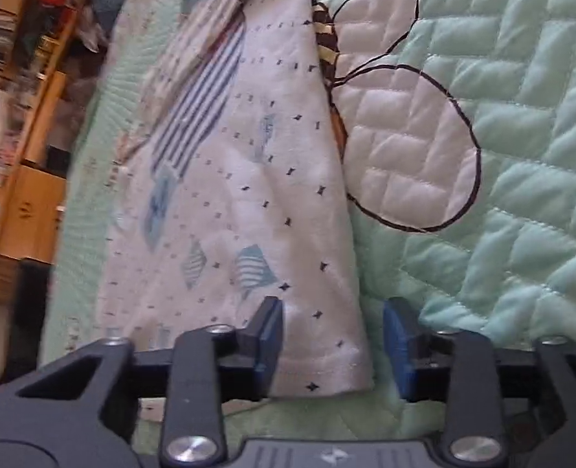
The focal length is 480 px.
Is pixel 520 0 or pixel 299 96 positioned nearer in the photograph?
pixel 520 0

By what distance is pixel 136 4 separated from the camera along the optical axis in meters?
1.338

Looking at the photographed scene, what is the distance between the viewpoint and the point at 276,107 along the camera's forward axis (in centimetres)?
25.1

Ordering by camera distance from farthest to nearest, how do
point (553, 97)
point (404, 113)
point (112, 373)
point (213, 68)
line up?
point (213, 68)
point (404, 113)
point (553, 97)
point (112, 373)

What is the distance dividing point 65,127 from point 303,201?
2665 millimetres

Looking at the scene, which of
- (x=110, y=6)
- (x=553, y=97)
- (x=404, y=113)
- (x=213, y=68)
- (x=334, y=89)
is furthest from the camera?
(x=110, y=6)

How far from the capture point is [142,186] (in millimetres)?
476

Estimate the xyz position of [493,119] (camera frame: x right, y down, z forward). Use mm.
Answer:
(61, -34, 132)

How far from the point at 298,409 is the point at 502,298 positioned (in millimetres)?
99

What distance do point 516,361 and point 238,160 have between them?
0.218 m

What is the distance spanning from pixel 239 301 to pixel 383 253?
0.091m

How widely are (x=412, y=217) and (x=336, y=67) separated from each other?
0.307 ft

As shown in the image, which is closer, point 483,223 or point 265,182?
point 483,223

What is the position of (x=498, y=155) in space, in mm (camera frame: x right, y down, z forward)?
(60, -22, 128)

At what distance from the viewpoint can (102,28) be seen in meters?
2.339

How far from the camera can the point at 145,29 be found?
920mm

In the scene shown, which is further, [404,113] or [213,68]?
[213,68]

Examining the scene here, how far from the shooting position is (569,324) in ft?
0.326

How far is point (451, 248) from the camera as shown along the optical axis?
0.138 metres

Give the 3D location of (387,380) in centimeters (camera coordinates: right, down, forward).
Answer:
(3.1, 4.7, 14.8)

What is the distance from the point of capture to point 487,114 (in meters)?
0.134

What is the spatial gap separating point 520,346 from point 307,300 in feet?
0.295

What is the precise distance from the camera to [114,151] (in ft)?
2.457
